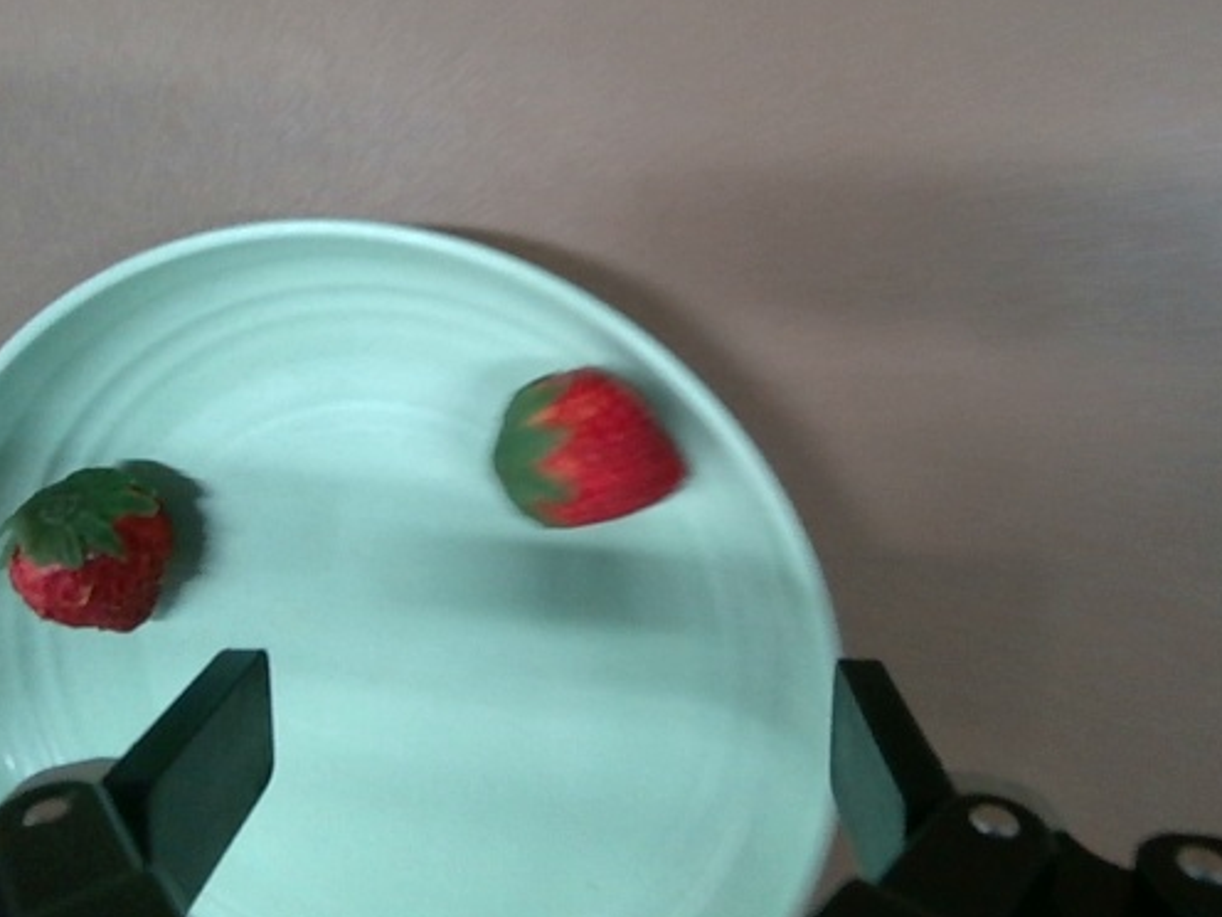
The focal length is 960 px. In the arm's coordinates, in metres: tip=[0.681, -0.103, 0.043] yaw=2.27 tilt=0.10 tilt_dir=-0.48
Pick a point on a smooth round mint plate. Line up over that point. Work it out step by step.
Smooth round mint plate: at (548, 728)
Where the gripper would land: (583, 614)
Error right in the image ≈ -0.008 m
Error up in the image ≈ -0.027 m
Image right, in the arm's axes = (cos(yaw), sin(yaw)) = (cos(2.27), sin(2.27)) = (-0.644, 0.765)
Image up, in the arm's axes = (-sin(yaw), cos(yaw)) = (-0.765, -0.644)
Move = error right × image right + error up × image up = -0.008 × (-0.644, 0.765) + (-0.027) × (-0.765, -0.644) = (0.026, 0.011) m
Goal = tip + move = (0.681, -0.103) + (0.026, 0.011) = (0.707, -0.092) m
Distance to move = √(0.026² + 0.011²) = 0.028 m
Lined up before the move (within 0.02 m)? 0.028 ≥ 0.02, so no
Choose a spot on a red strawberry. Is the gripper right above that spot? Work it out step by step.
Red strawberry: at (587, 457)
Where the gripper would land: (583, 614)
Error right in the image ≈ 0.005 m
Error up in the image ≈ 0.040 m
Image right, in the arm's axes = (cos(yaw), sin(yaw)) = (cos(2.27), sin(2.27)) = (-0.644, 0.765)
Image up, in the arm's axes = (-sin(yaw), cos(yaw)) = (-0.765, -0.644)
Move = error right × image right + error up × image up = 0.005 × (-0.644, 0.765) + 0.040 × (-0.765, -0.644) = (-0.034, -0.022) m
Goal = tip + move = (0.681, -0.103) + (-0.034, -0.022) = (0.647, -0.125) m
Distance to move = √((-0.034)² + (-0.022)²) = 0.040 m
Lined up (within 0.02 m)? 0.040 ≥ 0.02, so no
